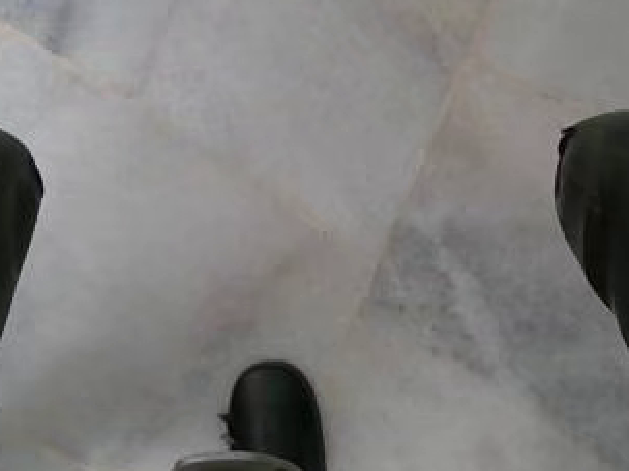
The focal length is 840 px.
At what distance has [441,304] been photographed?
0.628 meters

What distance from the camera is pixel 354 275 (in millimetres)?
630

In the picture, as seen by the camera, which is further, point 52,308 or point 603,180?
point 52,308

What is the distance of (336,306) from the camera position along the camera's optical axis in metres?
0.631

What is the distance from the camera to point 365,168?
2.065 feet

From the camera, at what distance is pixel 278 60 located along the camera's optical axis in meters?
0.632

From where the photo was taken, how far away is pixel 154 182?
0.636 m

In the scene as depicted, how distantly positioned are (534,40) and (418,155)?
12.2 cm

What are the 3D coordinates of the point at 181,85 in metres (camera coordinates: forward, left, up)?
(0.635, 0.102, 0.115)

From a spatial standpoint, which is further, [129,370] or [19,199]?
[129,370]

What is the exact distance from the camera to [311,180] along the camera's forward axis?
63.1 centimetres

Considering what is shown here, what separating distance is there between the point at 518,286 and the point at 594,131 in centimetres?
54.1

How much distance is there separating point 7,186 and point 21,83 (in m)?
0.591

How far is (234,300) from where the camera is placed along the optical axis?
0.634 m

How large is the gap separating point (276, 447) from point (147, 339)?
13.0 centimetres

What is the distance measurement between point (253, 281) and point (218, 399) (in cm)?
9.3

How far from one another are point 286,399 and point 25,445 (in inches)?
8.19

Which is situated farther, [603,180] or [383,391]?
[383,391]

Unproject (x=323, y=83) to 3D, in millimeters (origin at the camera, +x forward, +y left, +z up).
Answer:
(630, -6, 115)

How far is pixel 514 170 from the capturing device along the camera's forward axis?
24.60 inches

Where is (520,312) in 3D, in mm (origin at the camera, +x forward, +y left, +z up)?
(625, -152, -57)
